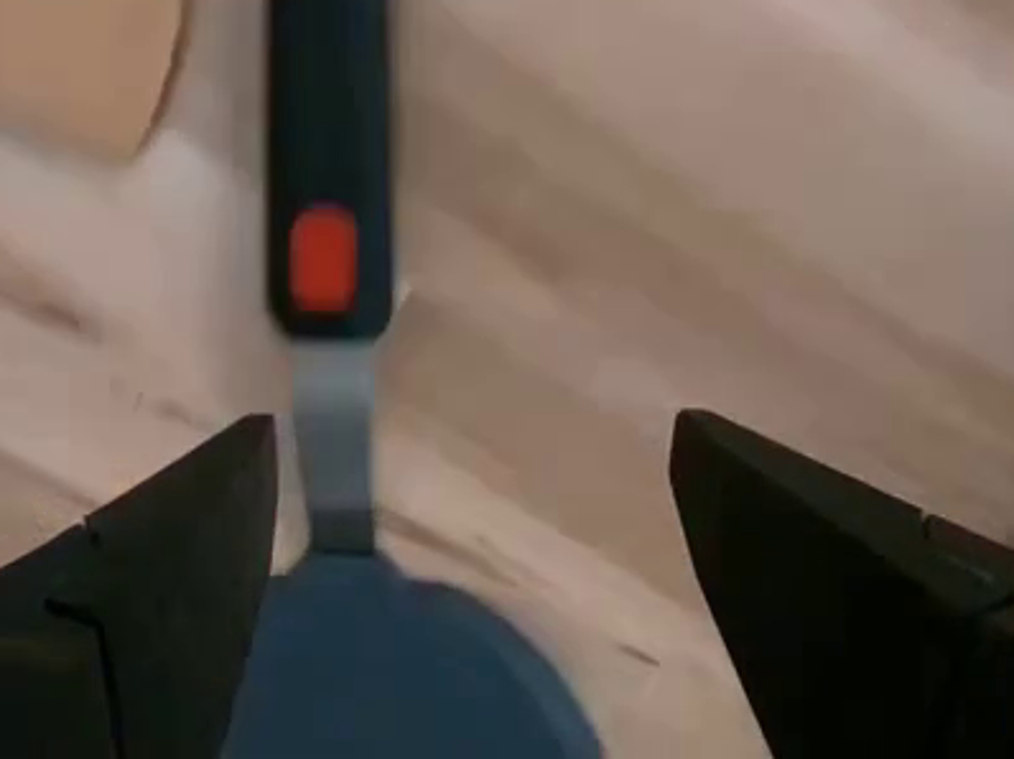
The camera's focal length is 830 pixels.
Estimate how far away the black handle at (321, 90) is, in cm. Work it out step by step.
True size ≈ 2.3 cm
Endpoints: (271, 90), (388, 90)
Apparent size = 388 − 271 = 117 px
Distance from the camera = focal length × true size ÷ apparent size = 830 × 2.3 ÷ 117 = 16.3 cm
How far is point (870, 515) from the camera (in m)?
0.075
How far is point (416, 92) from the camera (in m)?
0.174
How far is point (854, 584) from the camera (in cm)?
7.1
